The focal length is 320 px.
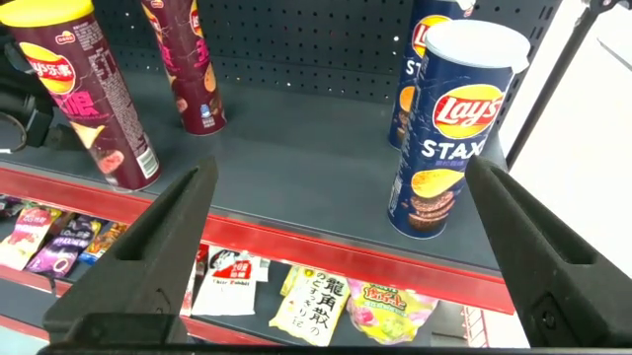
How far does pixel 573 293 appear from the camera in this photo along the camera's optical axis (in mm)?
72

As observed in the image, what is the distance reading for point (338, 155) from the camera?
46.1cm

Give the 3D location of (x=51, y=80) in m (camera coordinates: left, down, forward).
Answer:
(0.240, -0.088, 0.310)

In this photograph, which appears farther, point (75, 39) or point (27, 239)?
point (27, 239)

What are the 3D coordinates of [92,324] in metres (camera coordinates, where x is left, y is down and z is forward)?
(0.041, 0.028, 0.062)

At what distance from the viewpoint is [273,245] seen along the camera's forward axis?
1.207 feet

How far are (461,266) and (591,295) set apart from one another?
282mm

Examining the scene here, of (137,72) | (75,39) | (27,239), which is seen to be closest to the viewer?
(75,39)

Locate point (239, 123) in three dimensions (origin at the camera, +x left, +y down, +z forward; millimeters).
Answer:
(114, -81, 524)

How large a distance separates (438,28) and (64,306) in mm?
257

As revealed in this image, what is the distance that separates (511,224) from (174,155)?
1.480 feet

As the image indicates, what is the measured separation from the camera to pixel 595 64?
1.995 feet

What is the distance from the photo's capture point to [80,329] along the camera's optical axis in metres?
0.062

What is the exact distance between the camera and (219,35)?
1.848 feet

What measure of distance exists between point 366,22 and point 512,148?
503mm

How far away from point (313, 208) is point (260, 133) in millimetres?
175

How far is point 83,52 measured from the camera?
30.5 centimetres

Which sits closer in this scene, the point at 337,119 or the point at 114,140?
the point at 114,140

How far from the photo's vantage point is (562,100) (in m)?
0.683

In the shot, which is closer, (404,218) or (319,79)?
(404,218)

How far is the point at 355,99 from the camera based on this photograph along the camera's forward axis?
571mm

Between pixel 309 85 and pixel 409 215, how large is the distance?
33.4 centimetres

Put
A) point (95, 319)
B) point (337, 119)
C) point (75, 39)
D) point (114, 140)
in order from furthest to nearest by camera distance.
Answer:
point (337, 119) → point (114, 140) → point (75, 39) → point (95, 319)
